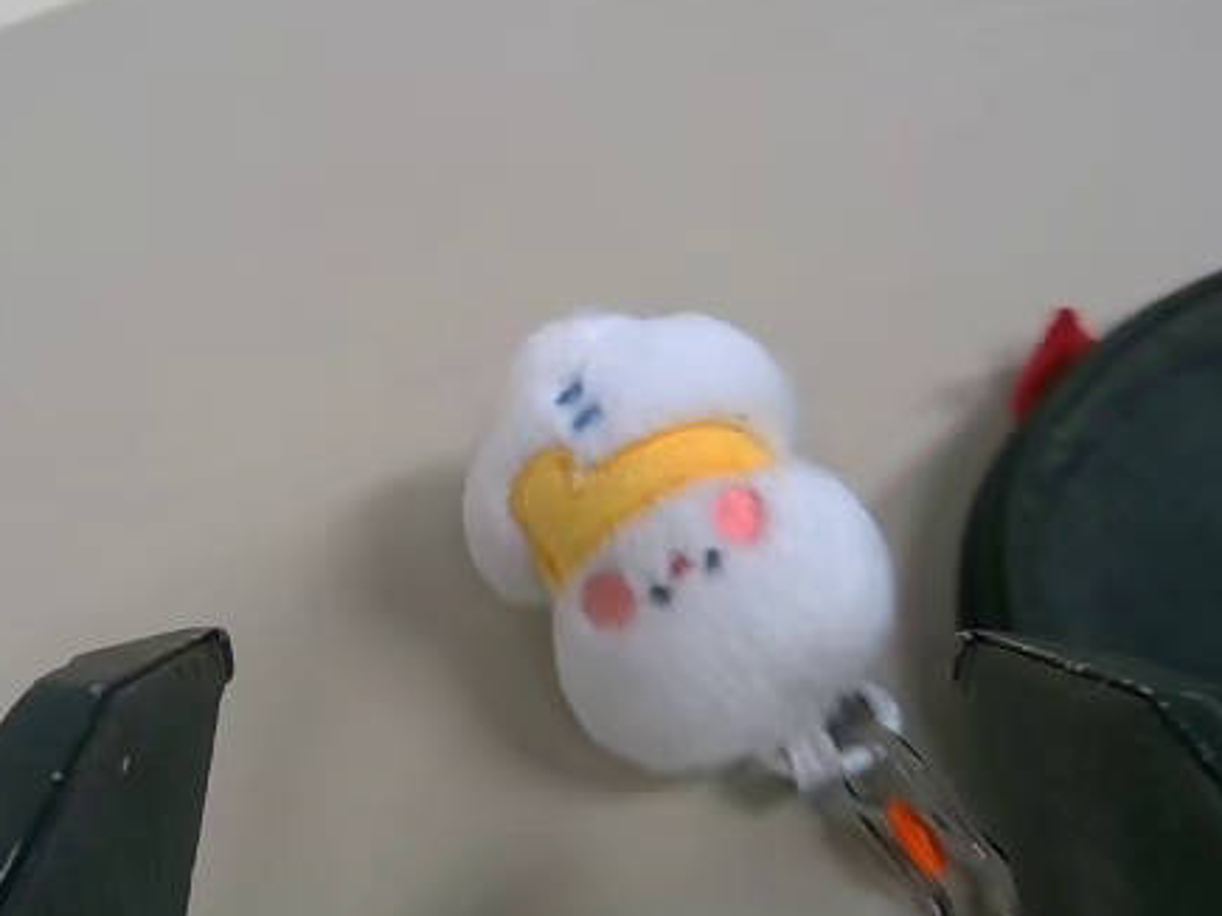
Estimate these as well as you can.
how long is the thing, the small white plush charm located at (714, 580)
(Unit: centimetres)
At full length, the small white plush charm located at (714, 580) measures close to 8.1 centimetres.
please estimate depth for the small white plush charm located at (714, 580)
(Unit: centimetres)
From the viewpoint of this photo, the small white plush charm located at (714, 580) is 15.2 centimetres away.
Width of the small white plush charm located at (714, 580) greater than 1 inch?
yes
